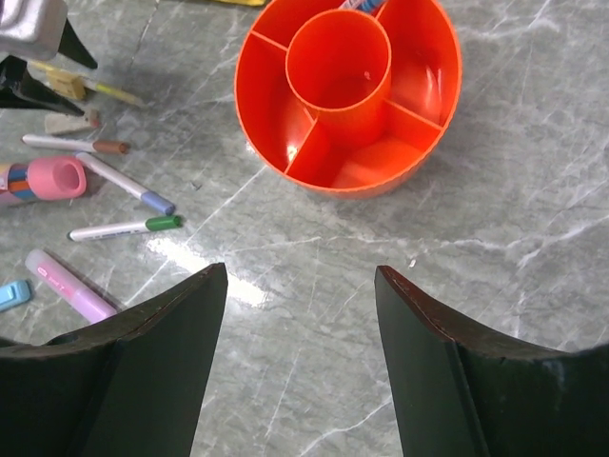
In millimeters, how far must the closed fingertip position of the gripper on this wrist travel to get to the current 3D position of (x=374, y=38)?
160

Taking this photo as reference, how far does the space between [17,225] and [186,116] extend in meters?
0.227

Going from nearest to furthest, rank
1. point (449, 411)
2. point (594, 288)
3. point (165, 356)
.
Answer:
point (449, 411), point (165, 356), point (594, 288)

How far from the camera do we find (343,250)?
0.332 metres

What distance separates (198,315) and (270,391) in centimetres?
25.8

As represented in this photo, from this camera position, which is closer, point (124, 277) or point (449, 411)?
point (449, 411)

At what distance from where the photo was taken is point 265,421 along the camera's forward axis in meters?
0.340

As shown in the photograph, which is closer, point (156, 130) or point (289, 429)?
point (289, 429)

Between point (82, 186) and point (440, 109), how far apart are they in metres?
0.339

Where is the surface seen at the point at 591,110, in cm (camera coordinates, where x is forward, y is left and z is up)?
(29.9, -22.6, 9.3)

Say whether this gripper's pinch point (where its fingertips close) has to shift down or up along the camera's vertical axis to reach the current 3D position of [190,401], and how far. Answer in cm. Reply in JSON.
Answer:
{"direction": "down", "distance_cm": 3.2}

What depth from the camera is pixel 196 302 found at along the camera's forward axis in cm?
11.2

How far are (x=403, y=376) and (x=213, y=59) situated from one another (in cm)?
35.4

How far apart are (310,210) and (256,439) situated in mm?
216

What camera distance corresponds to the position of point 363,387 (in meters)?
0.325

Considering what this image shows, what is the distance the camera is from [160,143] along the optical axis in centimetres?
37.1

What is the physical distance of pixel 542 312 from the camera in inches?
11.80

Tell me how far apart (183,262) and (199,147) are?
0.113 m

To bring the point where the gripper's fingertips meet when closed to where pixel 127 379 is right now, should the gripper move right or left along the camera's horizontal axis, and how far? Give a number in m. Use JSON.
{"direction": "left", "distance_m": 0.030}

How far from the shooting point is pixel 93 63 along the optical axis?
358mm

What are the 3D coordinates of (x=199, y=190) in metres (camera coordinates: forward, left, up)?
(0.361, 0.109, 0.034)

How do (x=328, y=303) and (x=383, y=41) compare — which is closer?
(x=383, y=41)

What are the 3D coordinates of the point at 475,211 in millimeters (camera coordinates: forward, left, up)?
(313, -137, 12)

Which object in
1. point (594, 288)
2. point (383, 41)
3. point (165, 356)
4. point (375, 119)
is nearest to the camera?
point (165, 356)

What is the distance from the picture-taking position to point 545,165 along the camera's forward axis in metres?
0.304

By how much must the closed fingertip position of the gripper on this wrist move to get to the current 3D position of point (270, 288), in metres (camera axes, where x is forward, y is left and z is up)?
(0.195, 0.032, -0.038)

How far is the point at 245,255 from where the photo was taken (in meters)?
0.350
